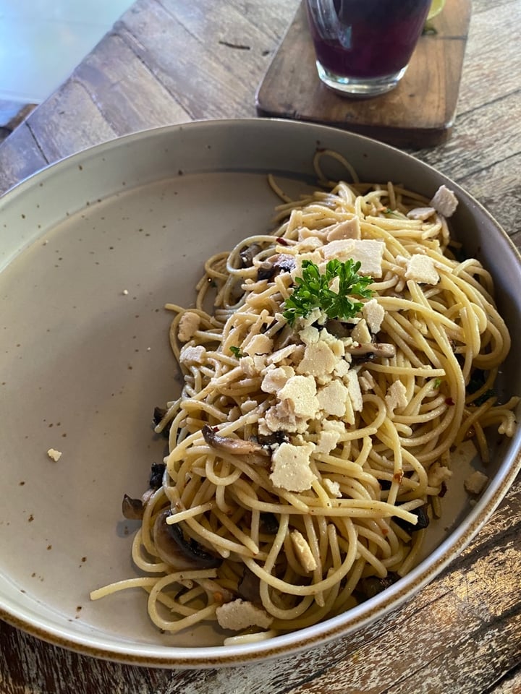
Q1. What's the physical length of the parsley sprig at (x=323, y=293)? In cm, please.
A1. 3.9 cm

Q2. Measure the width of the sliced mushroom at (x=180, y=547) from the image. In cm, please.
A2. 1.3 cm

